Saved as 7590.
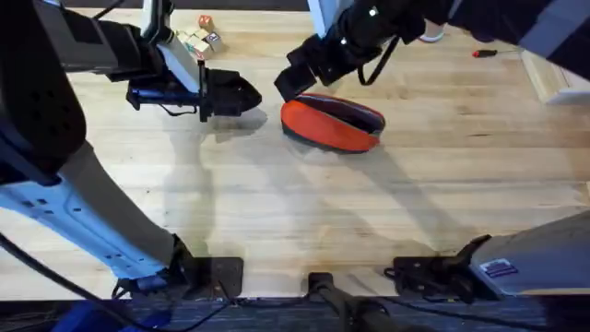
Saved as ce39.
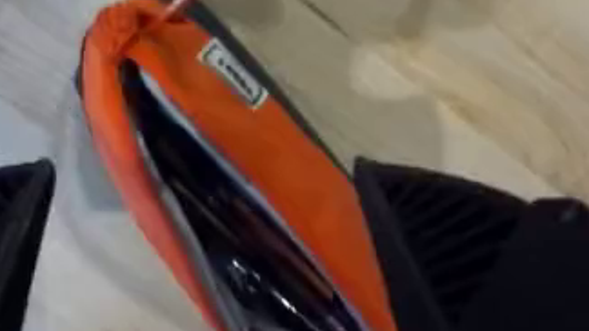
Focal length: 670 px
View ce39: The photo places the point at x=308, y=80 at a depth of 350mm.
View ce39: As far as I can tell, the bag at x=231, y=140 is 271mm from the camera.
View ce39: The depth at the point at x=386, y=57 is 353mm.
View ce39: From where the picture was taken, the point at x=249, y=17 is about 339mm away.
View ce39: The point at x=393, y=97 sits 358mm from the camera.
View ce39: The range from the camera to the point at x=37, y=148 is 339mm.
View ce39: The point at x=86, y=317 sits 363mm from the camera.
